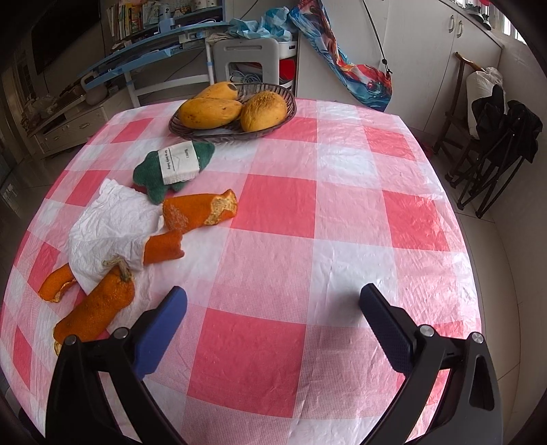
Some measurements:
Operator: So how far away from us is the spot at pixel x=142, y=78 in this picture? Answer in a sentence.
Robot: Looking through the camera, the spot at pixel x=142, y=78 is about 92.1cm away.
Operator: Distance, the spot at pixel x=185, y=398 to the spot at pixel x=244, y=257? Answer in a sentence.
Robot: Going straight from the spot at pixel x=185, y=398 to the spot at pixel x=244, y=257 covers 9.2cm.
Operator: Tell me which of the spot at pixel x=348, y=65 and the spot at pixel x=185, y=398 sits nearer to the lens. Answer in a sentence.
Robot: Out of the spot at pixel x=348, y=65 and the spot at pixel x=185, y=398, closest to the camera is the spot at pixel x=185, y=398.
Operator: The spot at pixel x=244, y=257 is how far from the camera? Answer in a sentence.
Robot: Along the camera's viewing axis, the spot at pixel x=244, y=257 is 12.5cm out.
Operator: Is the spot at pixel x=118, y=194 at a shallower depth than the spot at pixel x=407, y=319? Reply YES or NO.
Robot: NO
